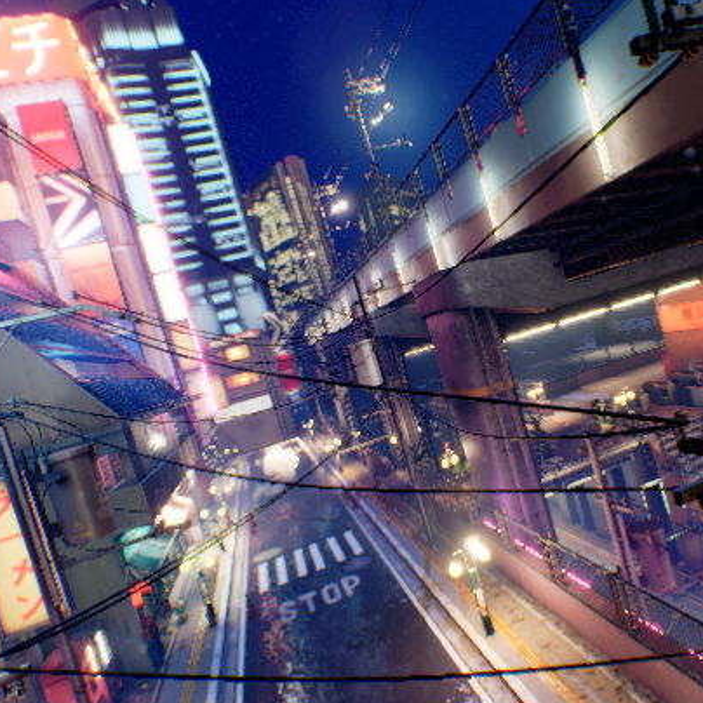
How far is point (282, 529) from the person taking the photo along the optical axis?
28525 millimetres

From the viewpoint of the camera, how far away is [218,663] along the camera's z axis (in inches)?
644

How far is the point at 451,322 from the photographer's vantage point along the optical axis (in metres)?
18.7

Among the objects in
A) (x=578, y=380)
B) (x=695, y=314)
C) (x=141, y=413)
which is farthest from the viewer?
(x=578, y=380)

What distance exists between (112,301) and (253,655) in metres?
26.6

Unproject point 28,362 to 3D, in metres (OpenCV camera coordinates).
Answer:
(-8.94, 0.34, 17.20)

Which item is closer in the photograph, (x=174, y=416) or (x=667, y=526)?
(x=667, y=526)

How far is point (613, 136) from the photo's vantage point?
32.5 ft

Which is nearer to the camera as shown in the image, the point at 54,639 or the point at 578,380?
the point at 54,639

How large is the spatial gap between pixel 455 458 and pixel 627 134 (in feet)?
49.9

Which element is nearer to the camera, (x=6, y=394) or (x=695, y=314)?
(x=6, y=394)

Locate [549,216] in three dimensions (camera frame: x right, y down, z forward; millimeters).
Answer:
(4821, -3249, 12932)

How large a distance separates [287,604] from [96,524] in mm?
10914

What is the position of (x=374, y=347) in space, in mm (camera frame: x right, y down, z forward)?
(987, -144, 20143)

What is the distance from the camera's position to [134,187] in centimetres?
4030

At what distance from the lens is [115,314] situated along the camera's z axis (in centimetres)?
1087

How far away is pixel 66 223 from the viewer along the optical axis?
37.1m

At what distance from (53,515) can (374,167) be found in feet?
61.5

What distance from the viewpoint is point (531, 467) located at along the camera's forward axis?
60.2ft

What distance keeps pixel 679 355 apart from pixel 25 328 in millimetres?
32431

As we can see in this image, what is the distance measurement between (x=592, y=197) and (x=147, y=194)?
114 feet

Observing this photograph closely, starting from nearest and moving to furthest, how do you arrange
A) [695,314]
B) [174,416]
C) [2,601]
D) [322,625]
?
[2,601] → [322,625] → [695,314] → [174,416]

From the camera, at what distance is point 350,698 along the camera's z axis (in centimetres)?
1289
